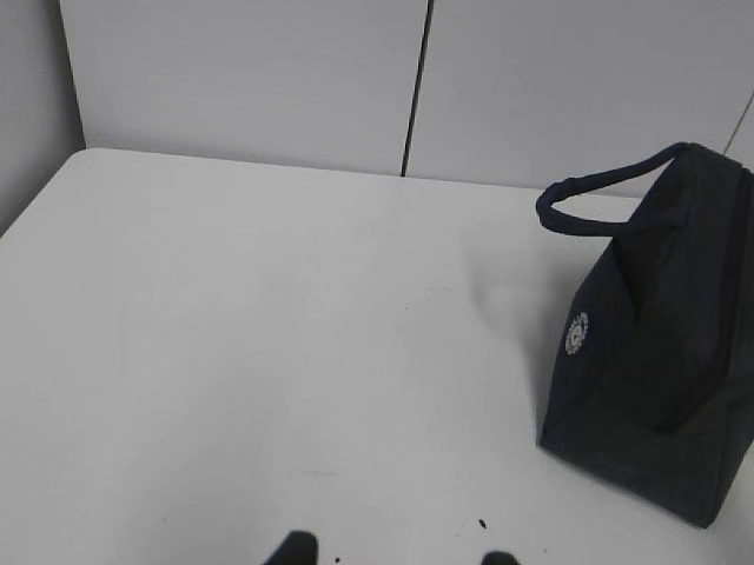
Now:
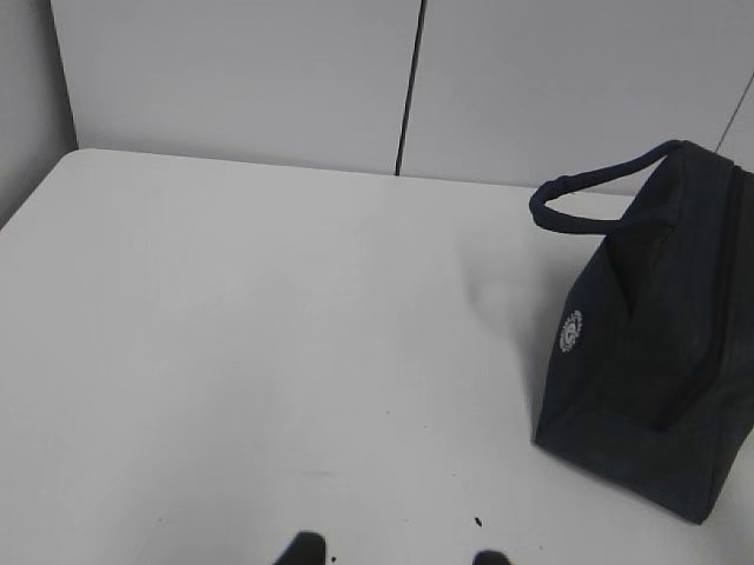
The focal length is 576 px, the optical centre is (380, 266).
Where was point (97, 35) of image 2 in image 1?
[105, 35]
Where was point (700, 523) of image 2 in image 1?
[706, 526]
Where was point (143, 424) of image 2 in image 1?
[147, 422]
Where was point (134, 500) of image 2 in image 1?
[138, 498]
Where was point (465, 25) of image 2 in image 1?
[472, 26]
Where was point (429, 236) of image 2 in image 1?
[434, 237]
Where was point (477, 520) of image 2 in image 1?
[482, 523]
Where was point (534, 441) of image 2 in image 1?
[538, 444]
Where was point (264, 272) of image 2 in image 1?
[269, 272]
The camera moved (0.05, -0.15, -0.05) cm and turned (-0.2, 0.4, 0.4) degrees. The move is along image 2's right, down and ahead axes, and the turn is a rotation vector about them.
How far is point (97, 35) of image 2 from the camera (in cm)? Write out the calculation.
Same point in image 1: (105, 35)
Lens distortion: small
Without the rotation = (105, 35) rotated by (0.2, -0.4, -0.4) degrees = (98, 34)
Parallax in x = 98 - 97 = 1 px, too small to triangulate
Depth by eye: about 57.2 cm
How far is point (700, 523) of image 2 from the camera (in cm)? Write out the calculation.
Same point in image 1: (706, 526)
Lens distortion: small
Without the rotation = (706, 526) rotated by (0.2, -0.4, -0.4) degrees = (702, 520)
Parallax in y = 520 - 523 = -3 px, too small to triangulate
Depth by eye: about 38.3 cm
